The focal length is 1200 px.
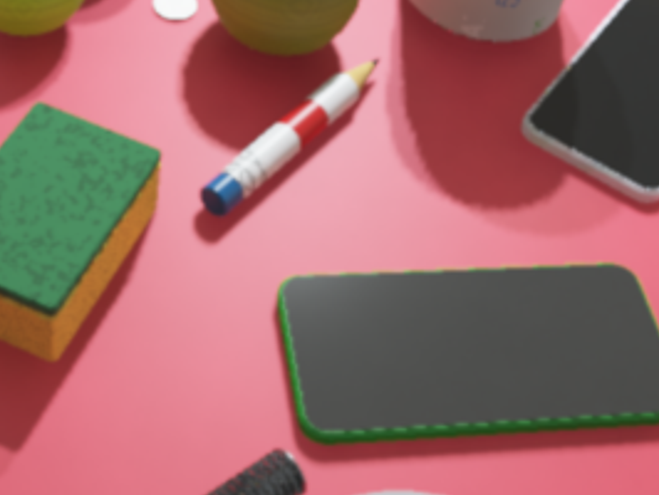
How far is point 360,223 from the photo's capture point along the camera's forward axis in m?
0.531

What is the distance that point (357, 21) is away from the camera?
0.615m

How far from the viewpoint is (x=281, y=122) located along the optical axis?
54.2 centimetres

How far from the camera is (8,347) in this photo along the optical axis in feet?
1.515

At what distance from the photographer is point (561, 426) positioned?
477 millimetres

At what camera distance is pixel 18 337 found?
455 millimetres

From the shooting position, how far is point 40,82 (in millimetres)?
552

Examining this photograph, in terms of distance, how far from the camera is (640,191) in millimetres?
561
